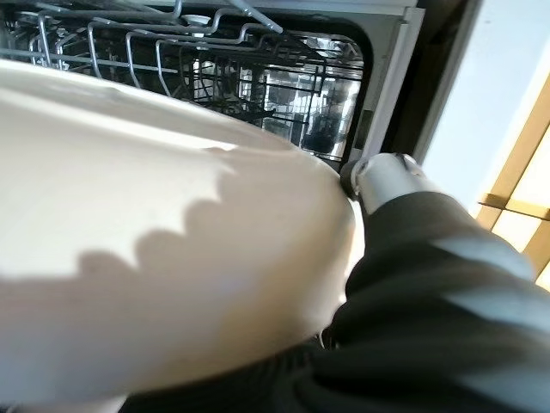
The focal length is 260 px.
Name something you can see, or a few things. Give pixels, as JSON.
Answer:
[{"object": "plate", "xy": [164, 258]}]

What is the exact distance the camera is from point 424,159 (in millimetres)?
175
